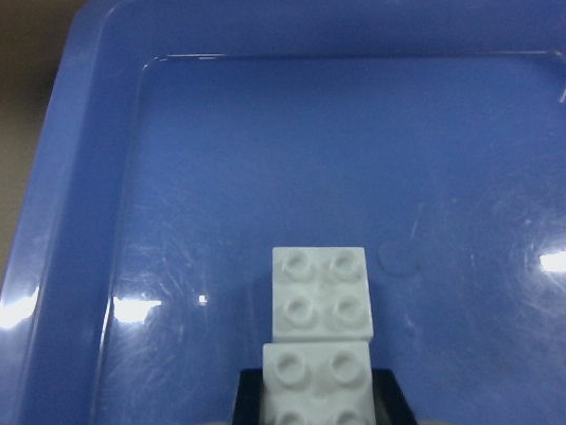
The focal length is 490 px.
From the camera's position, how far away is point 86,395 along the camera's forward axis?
0.521 feet

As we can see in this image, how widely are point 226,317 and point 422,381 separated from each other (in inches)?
2.79

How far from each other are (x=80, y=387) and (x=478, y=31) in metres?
0.235

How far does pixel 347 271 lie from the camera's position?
16.5cm

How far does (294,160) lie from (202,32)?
0.081m

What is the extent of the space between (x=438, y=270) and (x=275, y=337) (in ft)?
0.240

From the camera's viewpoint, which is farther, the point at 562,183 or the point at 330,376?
the point at 562,183

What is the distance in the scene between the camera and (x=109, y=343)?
170 millimetres

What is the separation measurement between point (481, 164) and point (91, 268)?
165mm

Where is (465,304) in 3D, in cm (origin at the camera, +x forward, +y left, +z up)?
(18.1, -6.7, -3.4)

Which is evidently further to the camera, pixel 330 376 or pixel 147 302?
pixel 147 302

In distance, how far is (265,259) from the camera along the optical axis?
0.189m

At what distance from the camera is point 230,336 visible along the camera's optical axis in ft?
0.566

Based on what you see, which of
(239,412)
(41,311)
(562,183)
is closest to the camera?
(239,412)

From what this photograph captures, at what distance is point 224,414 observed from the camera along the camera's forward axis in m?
0.159

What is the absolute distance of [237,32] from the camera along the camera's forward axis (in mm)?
239

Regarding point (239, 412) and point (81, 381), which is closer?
point (239, 412)

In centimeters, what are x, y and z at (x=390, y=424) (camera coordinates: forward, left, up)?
(11.9, -2.6, -5.1)

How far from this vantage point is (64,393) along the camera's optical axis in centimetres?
15.1

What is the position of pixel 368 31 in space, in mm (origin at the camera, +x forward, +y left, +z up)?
(242, -41, 88)

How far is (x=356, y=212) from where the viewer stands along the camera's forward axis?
201 millimetres

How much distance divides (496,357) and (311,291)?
0.070 meters

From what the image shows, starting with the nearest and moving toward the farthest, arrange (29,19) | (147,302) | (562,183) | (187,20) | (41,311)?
(41,311) → (147,302) → (562,183) → (187,20) → (29,19)
